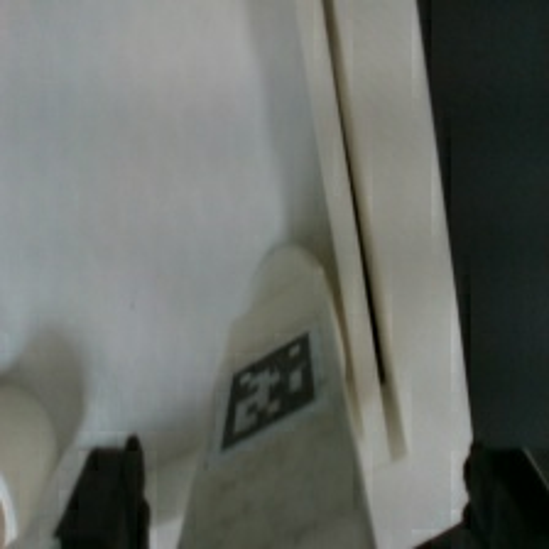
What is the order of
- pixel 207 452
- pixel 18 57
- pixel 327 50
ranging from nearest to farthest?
pixel 207 452 < pixel 327 50 < pixel 18 57

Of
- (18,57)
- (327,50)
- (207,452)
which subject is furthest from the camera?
(18,57)

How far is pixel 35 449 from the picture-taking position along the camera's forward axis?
0.457 ft

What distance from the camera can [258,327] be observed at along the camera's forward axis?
10.6cm

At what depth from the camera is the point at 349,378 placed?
12.2 cm

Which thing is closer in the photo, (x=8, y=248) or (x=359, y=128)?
(x=359, y=128)

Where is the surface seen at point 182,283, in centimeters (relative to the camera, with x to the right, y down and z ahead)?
(-3.5, 0.3, 14.0)

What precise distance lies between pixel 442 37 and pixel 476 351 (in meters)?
0.066

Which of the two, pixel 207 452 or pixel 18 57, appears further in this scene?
pixel 18 57

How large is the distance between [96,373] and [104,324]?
0.012m

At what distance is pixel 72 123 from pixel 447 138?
12.8 cm

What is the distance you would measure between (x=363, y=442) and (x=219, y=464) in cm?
6.2

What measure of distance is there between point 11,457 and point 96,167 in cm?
6.2

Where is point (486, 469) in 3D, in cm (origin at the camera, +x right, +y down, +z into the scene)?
(4.1, 2.2, 7.6)

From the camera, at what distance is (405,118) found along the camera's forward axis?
0.106 meters

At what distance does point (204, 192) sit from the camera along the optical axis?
5.32 inches

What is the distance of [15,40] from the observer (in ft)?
0.421

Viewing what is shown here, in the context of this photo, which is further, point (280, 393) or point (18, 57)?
point (18, 57)

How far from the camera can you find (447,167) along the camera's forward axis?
135mm

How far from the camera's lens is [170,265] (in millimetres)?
139

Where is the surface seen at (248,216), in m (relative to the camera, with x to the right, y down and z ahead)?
(-0.010, -0.011, 0.136)

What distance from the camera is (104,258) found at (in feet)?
0.457

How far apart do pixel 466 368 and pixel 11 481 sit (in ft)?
0.530
